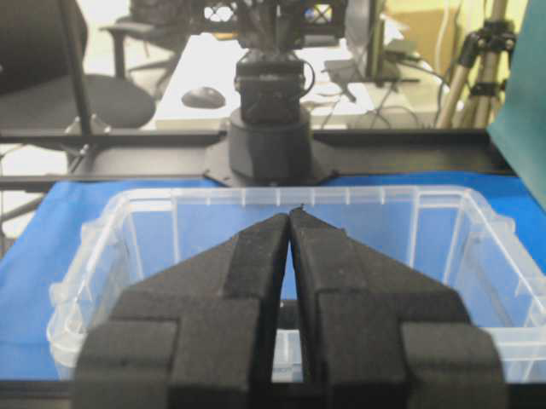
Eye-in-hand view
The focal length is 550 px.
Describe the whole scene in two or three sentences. Two dark gripper fingers reach in from the bottom of the view over a clear plastic bin resting on a blue surface. Behind the bin is a black column on a dark frame. Further back are a white desk with a mouse and cables, and dark office chairs.
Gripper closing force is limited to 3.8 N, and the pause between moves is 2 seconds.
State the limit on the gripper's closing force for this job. 3.8 N
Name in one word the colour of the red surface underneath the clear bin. Blue
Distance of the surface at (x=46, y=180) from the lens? about 31.6 inches
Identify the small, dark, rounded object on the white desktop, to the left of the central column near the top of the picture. It is a computer mouse.
